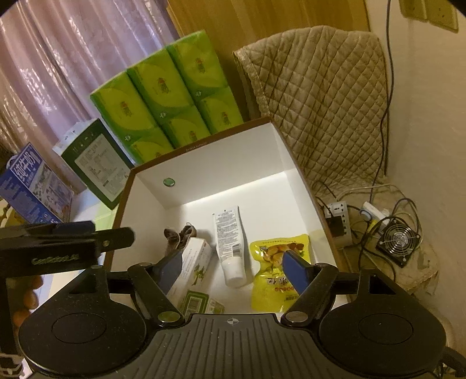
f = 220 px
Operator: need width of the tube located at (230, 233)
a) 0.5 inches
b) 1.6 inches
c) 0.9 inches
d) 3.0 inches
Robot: b)
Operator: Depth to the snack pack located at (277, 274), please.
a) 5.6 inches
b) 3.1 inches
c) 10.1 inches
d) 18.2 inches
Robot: c)
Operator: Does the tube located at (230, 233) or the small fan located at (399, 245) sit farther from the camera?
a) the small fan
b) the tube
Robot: a)
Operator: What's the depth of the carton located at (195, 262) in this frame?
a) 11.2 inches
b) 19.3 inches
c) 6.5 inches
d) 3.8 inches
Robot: a)
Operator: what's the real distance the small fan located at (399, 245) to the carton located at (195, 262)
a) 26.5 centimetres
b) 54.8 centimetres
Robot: b)
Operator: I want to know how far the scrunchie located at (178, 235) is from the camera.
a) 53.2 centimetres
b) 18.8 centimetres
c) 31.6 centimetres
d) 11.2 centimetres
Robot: c)
